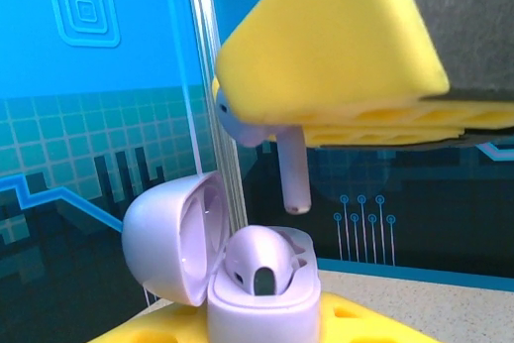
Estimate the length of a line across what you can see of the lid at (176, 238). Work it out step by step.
Real size ≈ 2.4 cm
Opposite edges: (168, 182), (187, 303)
Apparent size = √((187 − 168)² + (303 − 182)²) = 122 px
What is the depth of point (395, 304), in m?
0.612
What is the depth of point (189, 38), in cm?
83.2
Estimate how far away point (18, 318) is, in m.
0.534
